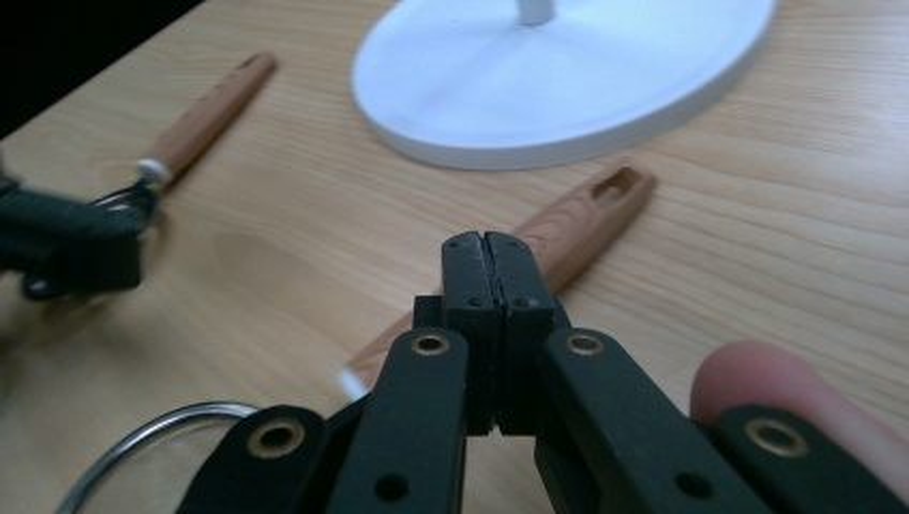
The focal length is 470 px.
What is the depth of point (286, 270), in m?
0.20
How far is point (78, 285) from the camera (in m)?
0.15
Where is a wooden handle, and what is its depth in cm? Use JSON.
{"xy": [185, 142], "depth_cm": 26.2}
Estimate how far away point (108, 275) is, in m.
0.15
